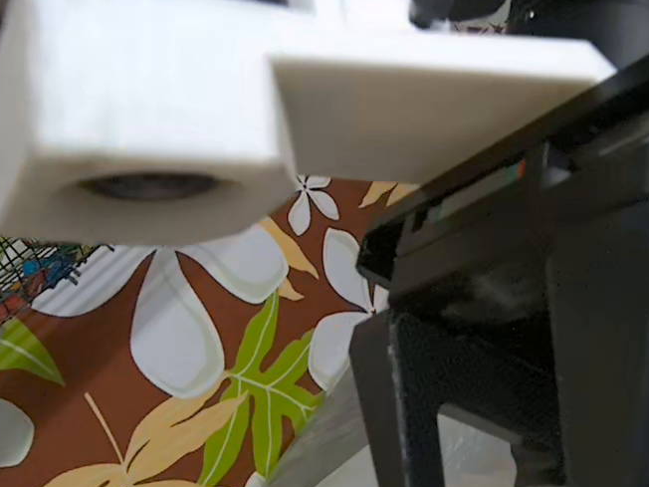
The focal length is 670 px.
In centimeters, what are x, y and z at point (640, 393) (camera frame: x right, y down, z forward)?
(4.1, 1.9, 8.0)

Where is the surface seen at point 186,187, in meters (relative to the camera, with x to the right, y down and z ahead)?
(-0.017, -0.007, 0.098)

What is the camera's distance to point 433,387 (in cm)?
13.2

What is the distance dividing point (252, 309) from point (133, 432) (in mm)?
155

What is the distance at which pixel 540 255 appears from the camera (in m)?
0.10

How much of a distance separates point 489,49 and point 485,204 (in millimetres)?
27

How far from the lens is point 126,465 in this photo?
61.3cm

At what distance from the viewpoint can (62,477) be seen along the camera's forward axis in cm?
58.0

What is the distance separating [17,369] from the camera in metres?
0.57

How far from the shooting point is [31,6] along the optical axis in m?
0.08

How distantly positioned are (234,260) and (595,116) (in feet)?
2.03

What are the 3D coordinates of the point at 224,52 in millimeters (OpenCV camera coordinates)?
(-11, -21, 86)

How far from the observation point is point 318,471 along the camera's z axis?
61.4 centimetres

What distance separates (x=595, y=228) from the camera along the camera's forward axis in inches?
3.62

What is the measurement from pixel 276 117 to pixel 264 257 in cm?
63.8

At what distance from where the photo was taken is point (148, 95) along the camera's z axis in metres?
0.09

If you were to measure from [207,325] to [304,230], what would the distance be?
0.501ft

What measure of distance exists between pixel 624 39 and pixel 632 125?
3.2 cm
